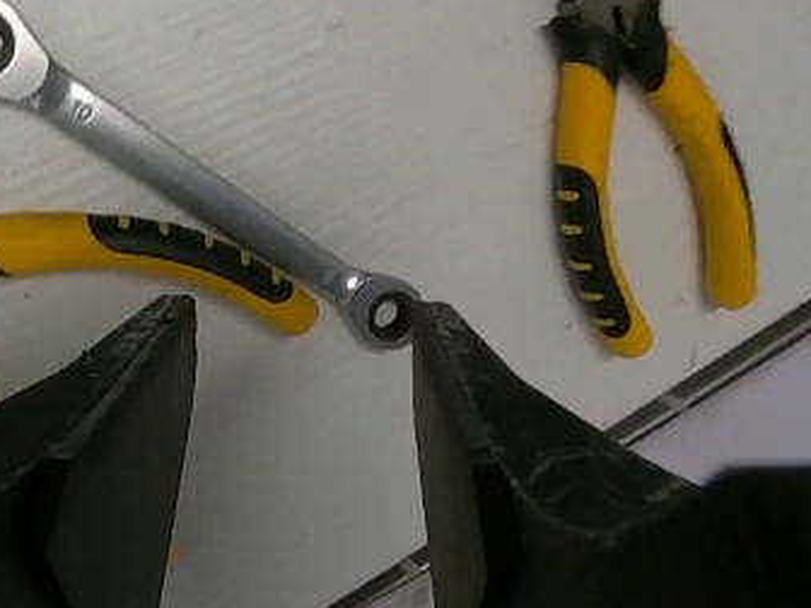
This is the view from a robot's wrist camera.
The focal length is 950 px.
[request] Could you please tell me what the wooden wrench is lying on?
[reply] The wrench is actually metal rather than wooden, and it is lying on a pale surface.
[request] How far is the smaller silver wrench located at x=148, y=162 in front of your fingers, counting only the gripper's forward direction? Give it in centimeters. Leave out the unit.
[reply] 6.9
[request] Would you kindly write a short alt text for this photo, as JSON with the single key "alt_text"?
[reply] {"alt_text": "A gripper's dark jaws above a pale surface with a metal wrench and yellow-and-black handled tools"}
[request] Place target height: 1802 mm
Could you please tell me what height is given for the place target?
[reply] The height given for the place target is 1802 mm.
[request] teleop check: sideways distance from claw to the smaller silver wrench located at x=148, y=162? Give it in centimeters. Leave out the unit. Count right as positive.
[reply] -3.9
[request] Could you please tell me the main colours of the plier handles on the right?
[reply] Yellow and black
